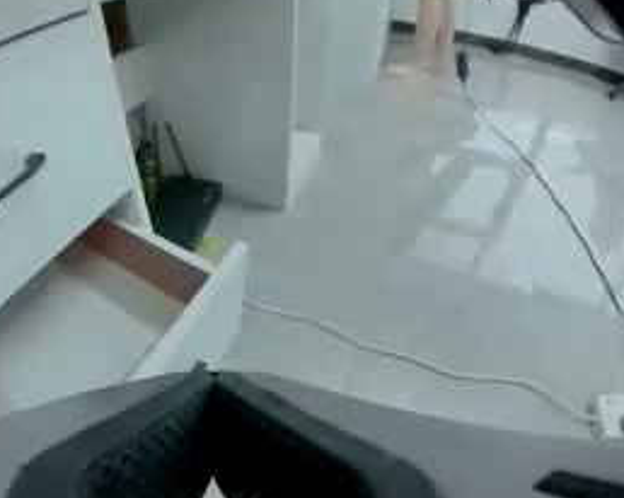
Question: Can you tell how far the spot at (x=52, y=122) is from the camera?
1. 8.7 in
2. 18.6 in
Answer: 1.

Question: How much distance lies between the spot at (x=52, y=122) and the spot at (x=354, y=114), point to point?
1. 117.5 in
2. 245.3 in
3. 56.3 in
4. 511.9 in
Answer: 3.

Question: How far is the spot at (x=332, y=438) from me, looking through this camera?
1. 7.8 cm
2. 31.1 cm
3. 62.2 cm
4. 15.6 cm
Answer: 1.

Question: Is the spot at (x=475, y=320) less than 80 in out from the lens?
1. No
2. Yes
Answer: 2.

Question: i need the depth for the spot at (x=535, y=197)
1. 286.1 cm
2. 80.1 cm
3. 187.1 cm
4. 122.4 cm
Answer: 4.

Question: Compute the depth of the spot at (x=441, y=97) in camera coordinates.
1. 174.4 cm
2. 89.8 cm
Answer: 1.

